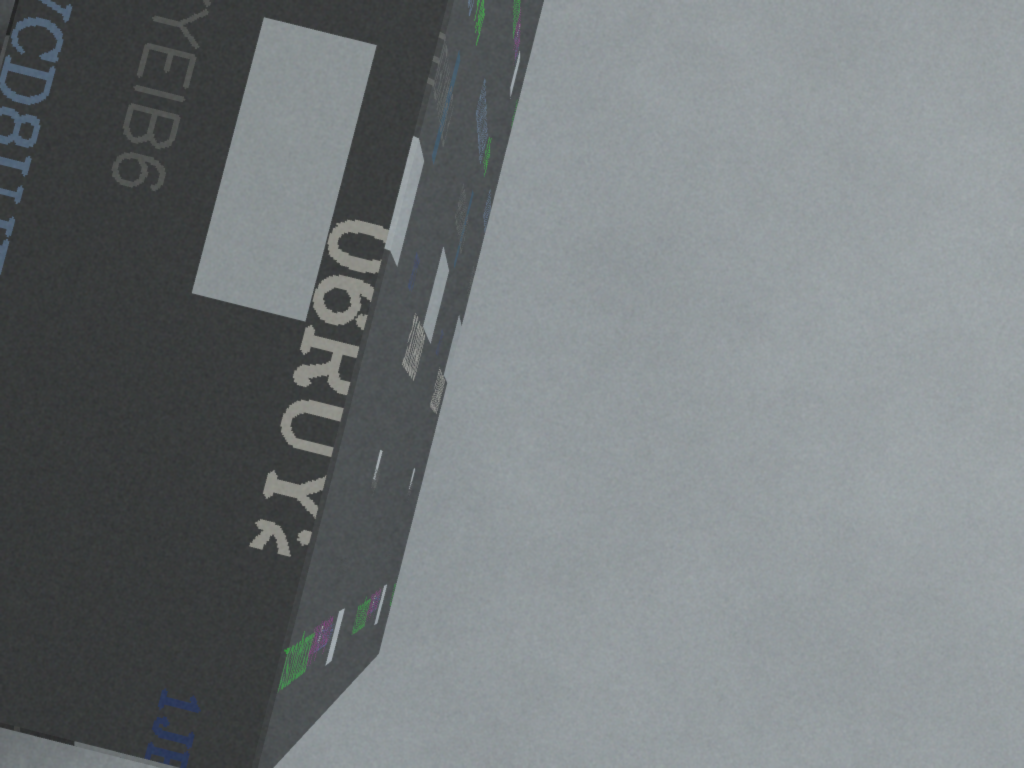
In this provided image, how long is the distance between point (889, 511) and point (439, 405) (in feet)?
0.43

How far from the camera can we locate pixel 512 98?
1.806ft

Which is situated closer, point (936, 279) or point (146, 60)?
point (146, 60)

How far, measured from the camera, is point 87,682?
290 mm

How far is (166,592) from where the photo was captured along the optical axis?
291 mm

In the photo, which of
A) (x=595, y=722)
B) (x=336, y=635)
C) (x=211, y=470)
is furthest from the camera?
(x=595, y=722)

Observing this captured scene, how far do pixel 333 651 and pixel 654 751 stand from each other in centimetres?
21.3

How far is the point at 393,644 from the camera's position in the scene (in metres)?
0.58

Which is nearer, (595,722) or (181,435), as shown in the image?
(181,435)

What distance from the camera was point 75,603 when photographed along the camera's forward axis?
291 mm

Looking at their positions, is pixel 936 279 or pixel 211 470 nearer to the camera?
pixel 211 470

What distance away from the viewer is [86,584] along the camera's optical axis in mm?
291

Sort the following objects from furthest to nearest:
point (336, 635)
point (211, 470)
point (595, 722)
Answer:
point (595, 722) > point (336, 635) > point (211, 470)

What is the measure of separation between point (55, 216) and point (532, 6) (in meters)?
0.26

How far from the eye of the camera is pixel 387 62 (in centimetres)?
29.6

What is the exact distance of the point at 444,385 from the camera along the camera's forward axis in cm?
57.3

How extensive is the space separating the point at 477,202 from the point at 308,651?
19.7 cm

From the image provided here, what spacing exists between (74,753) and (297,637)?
11.84 inches

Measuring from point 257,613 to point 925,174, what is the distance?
35.1cm

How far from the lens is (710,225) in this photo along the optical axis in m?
0.59

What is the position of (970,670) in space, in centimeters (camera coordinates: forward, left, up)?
(58.3, -13.0, -8.1)

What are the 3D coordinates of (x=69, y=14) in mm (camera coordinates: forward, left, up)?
(297, 64, 53)

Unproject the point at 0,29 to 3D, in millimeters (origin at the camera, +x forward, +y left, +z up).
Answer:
(594, 147, 102)
